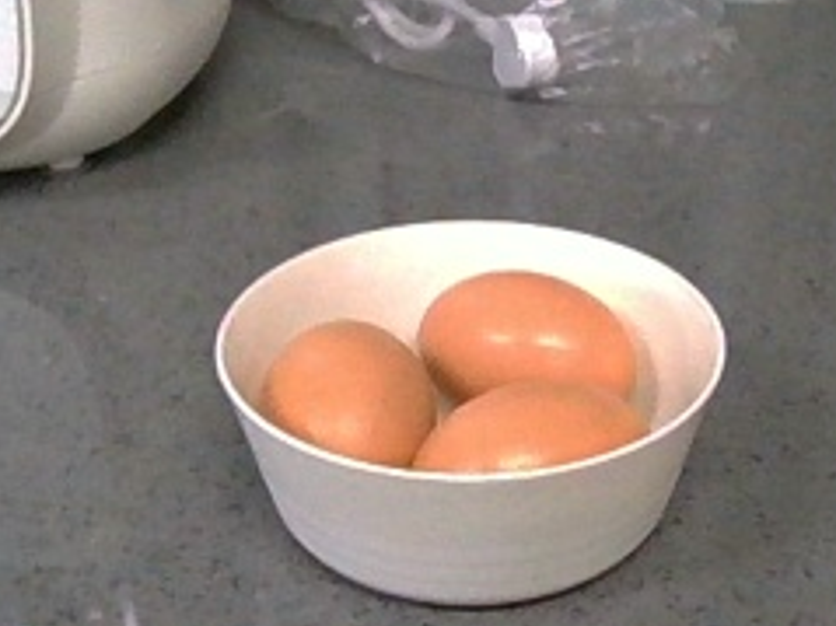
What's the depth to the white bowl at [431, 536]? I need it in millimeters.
293 millimeters.
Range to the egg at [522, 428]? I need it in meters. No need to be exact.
0.30 meters.
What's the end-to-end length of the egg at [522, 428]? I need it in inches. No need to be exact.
2 inches.
